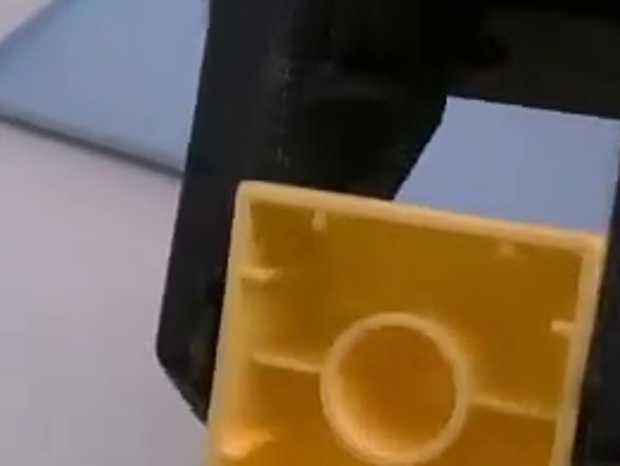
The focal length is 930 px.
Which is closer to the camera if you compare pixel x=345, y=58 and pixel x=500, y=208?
pixel x=345, y=58
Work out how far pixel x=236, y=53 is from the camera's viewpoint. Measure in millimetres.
90 mm
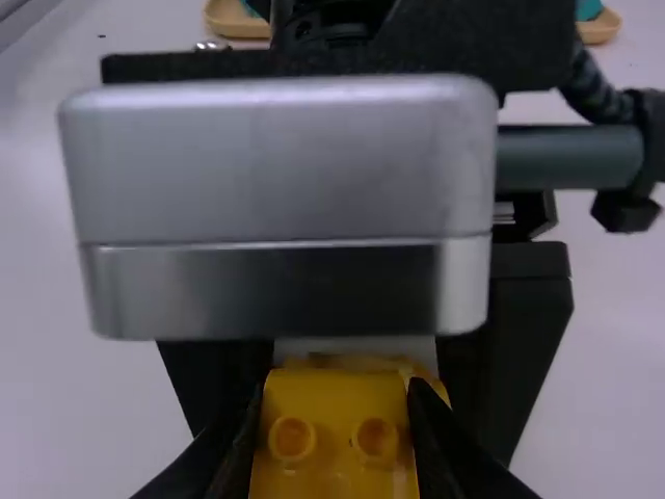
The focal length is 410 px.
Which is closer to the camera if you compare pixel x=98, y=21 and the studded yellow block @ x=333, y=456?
the studded yellow block @ x=333, y=456
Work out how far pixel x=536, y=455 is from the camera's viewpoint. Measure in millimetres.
142 mm
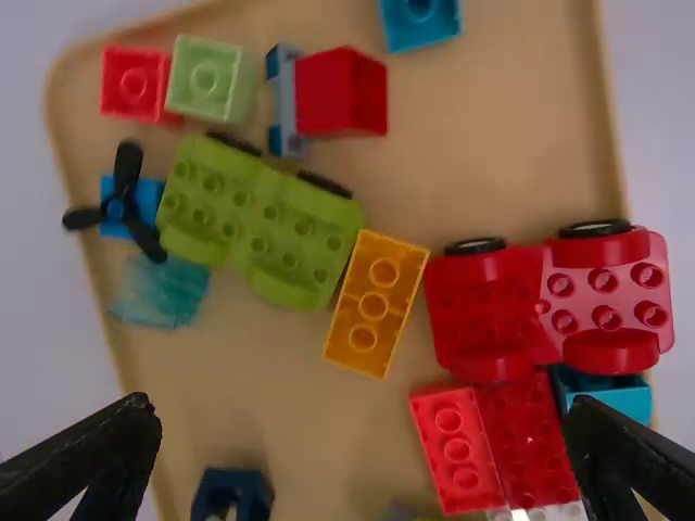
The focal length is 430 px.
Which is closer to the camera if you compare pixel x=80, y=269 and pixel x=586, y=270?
pixel x=586, y=270
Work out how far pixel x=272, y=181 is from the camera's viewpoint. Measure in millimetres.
193 mm
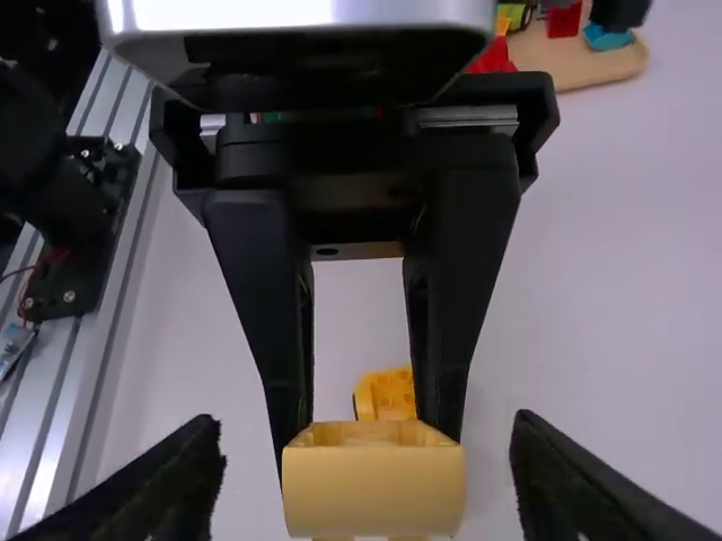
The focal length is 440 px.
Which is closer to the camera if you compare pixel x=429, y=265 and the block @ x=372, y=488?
the block @ x=372, y=488
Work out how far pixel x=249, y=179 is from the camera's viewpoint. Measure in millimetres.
100 mm
